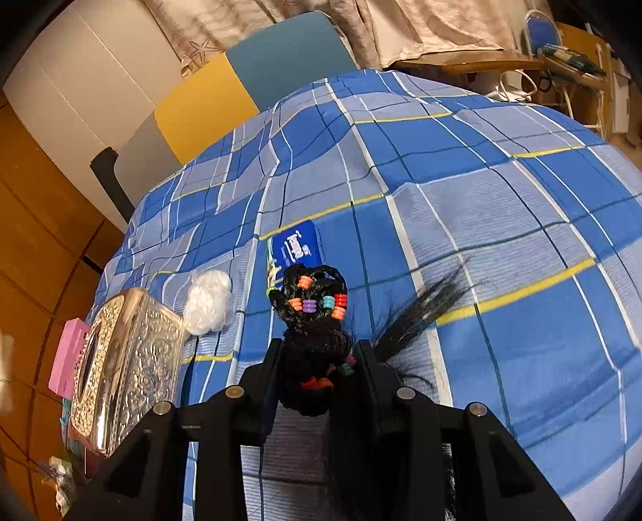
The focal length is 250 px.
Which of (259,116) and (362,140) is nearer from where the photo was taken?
(362,140)

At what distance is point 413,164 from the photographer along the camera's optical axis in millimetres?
253

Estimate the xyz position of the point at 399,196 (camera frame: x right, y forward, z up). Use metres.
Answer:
(0.084, 0.242, 0.088)

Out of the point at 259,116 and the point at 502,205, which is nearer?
the point at 502,205

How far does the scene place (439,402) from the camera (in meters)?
0.128

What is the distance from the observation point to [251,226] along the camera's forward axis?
1.098ft

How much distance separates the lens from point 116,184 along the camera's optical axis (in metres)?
0.867

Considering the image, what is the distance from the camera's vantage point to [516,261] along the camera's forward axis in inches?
5.91

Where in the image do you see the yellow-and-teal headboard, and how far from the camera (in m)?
(257, 76), 0.610 m

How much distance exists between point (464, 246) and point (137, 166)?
1.205 meters

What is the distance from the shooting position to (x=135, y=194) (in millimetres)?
866

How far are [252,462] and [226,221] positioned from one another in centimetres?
35.3

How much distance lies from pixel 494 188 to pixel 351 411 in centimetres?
24.6

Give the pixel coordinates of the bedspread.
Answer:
(461, 180)

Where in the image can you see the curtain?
(401, 24)

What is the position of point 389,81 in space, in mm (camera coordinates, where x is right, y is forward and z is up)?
(168, 431, 477)

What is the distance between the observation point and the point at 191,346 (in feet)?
0.815

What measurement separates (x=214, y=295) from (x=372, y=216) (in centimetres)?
18.1

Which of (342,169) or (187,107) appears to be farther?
(187,107)

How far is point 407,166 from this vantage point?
255mm
